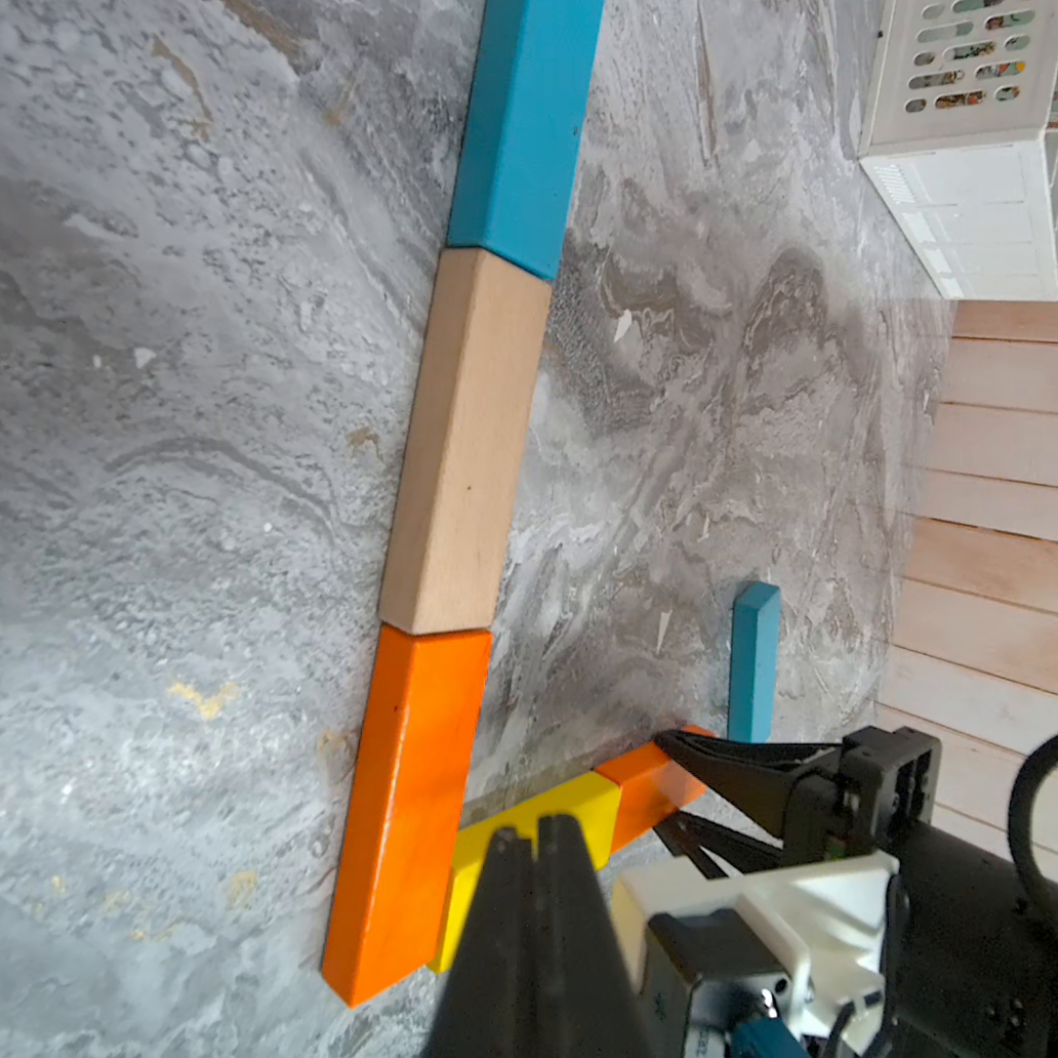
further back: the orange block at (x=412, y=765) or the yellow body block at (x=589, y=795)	yellow body block
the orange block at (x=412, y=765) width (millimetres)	31
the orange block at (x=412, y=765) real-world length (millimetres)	89
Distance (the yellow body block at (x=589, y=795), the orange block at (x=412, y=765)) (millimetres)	100
